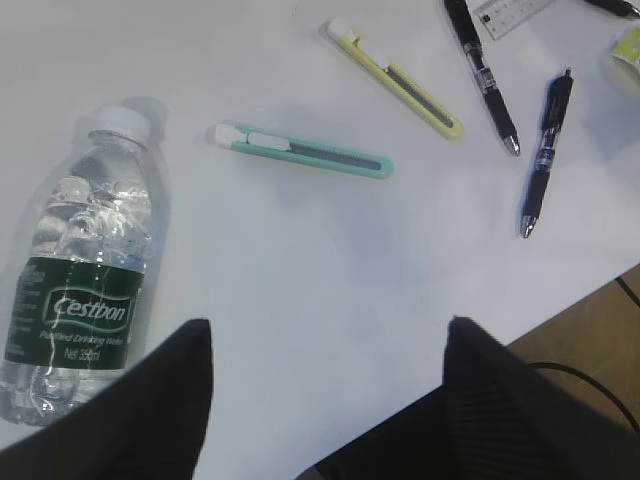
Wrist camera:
Determine the axial distance between the fingertips and the bottle. Tell me briefly.
=> About 5.0 inches along the axis.
Work out how far left or right the bottle is from the claw. Tell me briefly.
=> 5.0 inches left.
